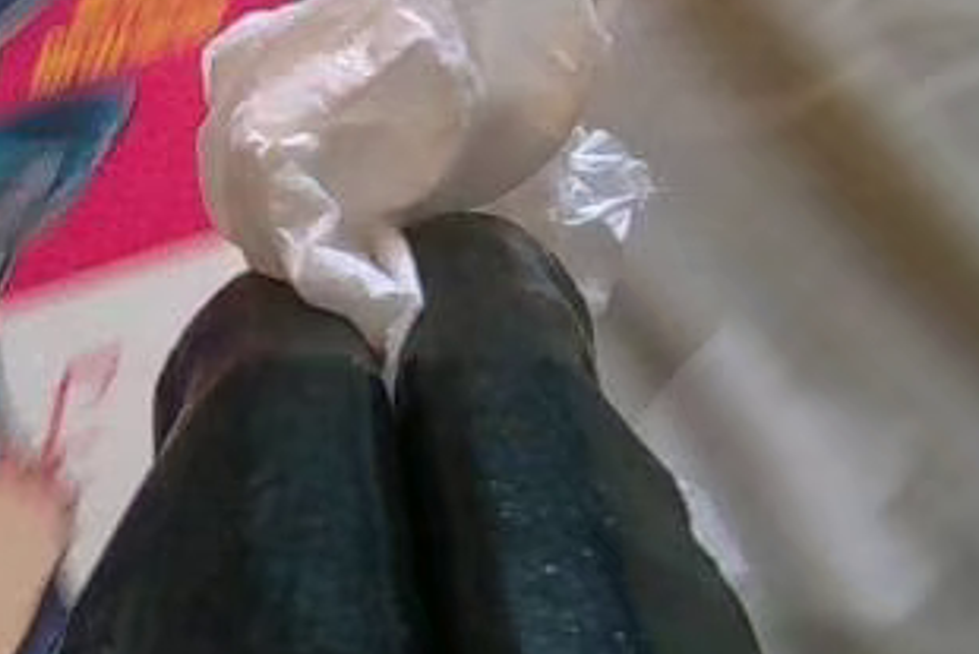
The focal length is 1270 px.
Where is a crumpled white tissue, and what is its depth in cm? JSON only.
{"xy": [396, 99], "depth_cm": 8.7}
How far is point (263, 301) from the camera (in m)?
0.082
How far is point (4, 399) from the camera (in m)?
0.166
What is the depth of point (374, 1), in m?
0.090
